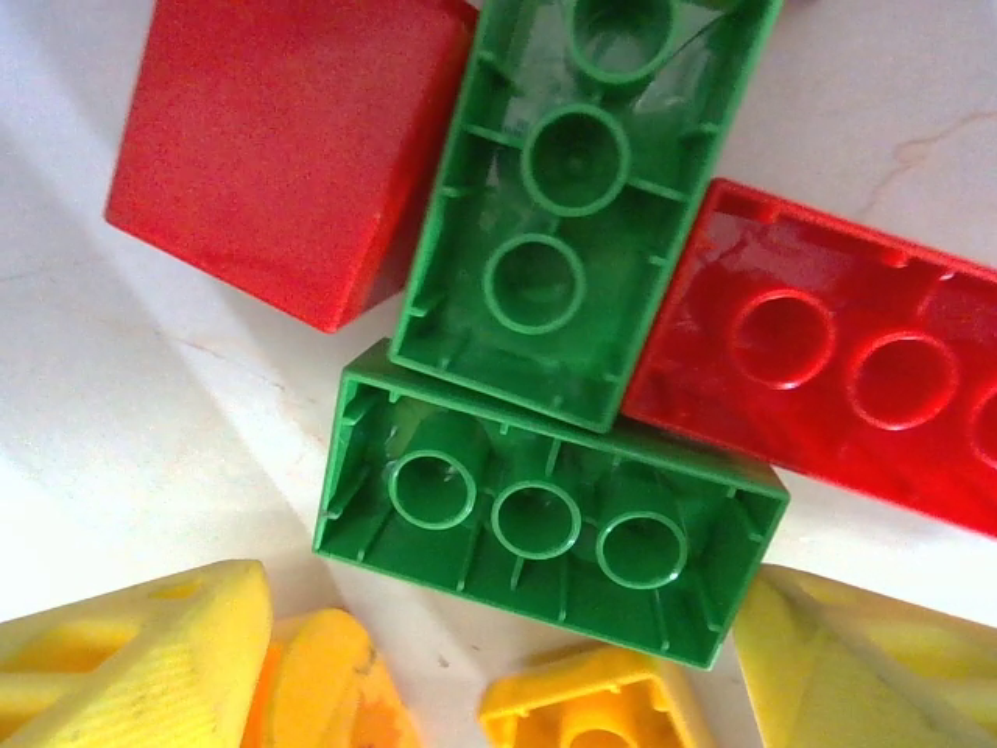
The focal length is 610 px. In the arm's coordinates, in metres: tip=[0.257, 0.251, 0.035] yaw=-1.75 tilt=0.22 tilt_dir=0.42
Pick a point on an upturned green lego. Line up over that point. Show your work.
Upturned green lego: at (546, 511)
Where the gripper would land: (504, 592)
Gap right in the picture ≈ 0.006 m
Gap up in the picture ≈ 0.012 m
Picture right, in the arm's axes = (cos(yaw), sin(yaw)) = (cos(-1.75), sin(-1.75)) = (-0.178, -0.984)
Picture up, in the arm's axes = (-sin(yaw), cos(yaw)) = (0.984, -0.178)
Move = gap right * picture right + gap up * picture up = 0.006 * (-0.178, -0.984) + 0.012 * (0.984, -0.178) = (0.011, -0.008) m
Goal = tip + move = (0.257, 0.251) + (0.011, -0.008) = (0.268, 0.243) m
Length of the move = sqrt(0.011^2 + (-0.008)^2) = 0.014 m
Lined up before the move (within 0.02 m)? 0.014 < 0.02, so yes
